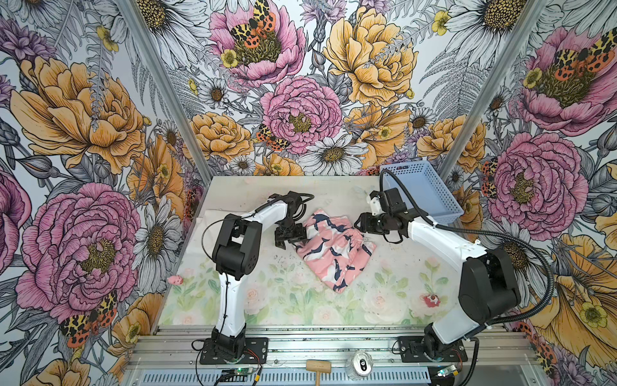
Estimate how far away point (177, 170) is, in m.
1.01
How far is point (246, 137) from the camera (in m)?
1.09
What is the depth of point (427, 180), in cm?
121.1
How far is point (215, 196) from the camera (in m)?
1.18
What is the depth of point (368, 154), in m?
1.17
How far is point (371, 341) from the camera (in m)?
0.79
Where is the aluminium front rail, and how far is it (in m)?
(290, 348), 0.768 m
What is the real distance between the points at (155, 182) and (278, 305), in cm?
61.1
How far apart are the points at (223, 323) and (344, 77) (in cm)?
89.1
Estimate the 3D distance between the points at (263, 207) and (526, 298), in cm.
87.9
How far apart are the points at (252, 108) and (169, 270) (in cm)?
71.7
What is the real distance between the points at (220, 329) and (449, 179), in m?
1.18
